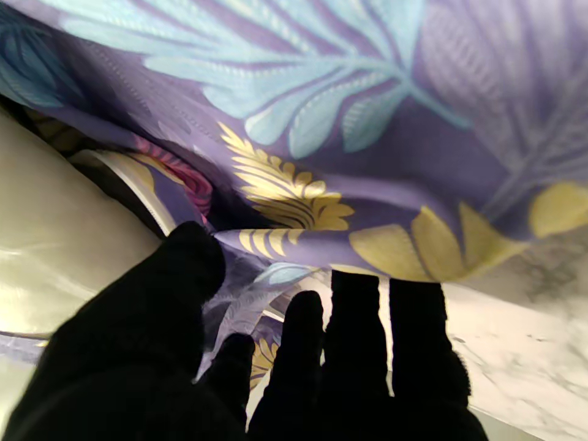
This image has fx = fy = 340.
pixel (546, 365) depth (centimeters): 16.9
measured depth of pixel (456, 333) (centimeters): 18.7
pixel (471, 328) ↔ pixel (456, 333) distance (centimeters): 1.6
lens-to-pixel (471, 328) distance (centimeters): 17.3
pixel (568, 410) observed depth (centimeters): 20.7
